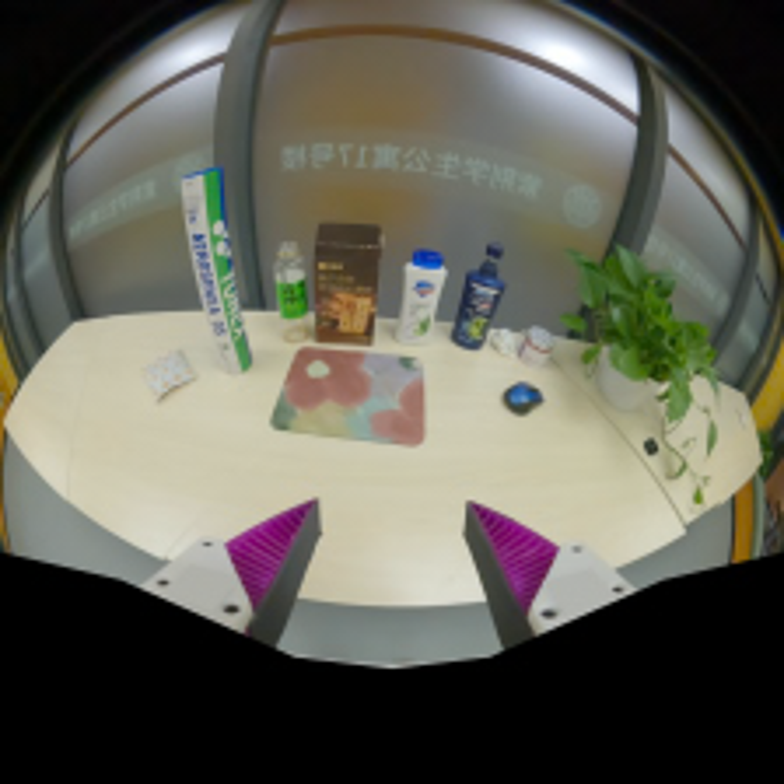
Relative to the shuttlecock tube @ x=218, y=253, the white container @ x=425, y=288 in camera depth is farther.
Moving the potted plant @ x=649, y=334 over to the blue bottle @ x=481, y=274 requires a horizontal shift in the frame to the left.
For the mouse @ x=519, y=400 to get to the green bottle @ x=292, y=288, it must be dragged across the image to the left.
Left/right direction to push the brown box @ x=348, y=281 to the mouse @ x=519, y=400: right.
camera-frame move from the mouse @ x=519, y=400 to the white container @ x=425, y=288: 0.174 meters left, 0.208 meters up and 0.015 meters forward
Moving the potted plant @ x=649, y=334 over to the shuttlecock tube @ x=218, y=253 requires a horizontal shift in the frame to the left.
